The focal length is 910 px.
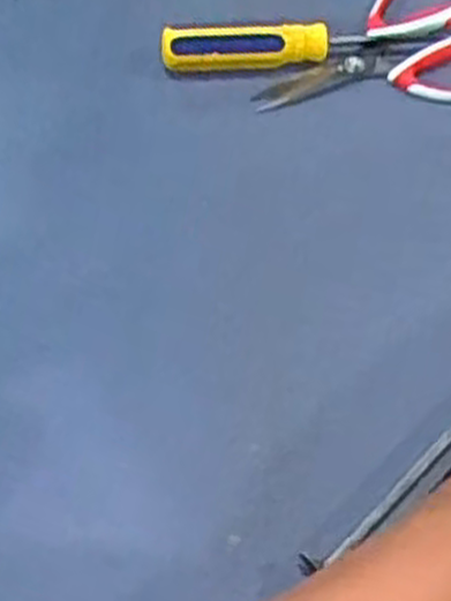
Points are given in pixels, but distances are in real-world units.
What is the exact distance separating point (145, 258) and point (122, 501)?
0.167m

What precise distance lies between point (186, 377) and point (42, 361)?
0.094 meters

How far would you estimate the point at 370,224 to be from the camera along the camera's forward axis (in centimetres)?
63.7

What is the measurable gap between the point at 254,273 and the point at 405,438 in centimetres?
15.2

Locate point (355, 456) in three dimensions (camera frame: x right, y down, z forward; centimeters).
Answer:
(8.0, 9.6, 55.8)

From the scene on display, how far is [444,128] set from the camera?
670 millimetres

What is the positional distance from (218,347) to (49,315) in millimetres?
114

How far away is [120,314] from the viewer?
1.990ft

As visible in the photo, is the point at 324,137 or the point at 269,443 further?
the point at 324,137

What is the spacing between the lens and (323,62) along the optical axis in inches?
26.26

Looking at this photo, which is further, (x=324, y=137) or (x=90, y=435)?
(x=324, y=137)

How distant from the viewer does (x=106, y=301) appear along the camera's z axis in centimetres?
60.9

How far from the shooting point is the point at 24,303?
0.602m

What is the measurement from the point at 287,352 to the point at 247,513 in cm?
11.1

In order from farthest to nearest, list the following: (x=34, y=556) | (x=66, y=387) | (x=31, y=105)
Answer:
(x=31, y=105) → (x=66, y=387) → (x=34, y=556)

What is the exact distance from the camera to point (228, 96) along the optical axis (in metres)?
0.655

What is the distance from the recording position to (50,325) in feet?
1.965

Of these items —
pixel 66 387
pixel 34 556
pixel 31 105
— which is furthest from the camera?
pixel 31 105

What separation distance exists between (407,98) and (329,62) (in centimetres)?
6.1

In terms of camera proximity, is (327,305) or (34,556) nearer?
(34,556)

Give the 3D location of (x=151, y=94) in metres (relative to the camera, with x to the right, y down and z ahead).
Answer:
(-0.051, -0.141, 0.650)

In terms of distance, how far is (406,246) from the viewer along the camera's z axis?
24.94 inches

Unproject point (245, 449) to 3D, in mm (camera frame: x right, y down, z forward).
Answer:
(12, 93, 566)
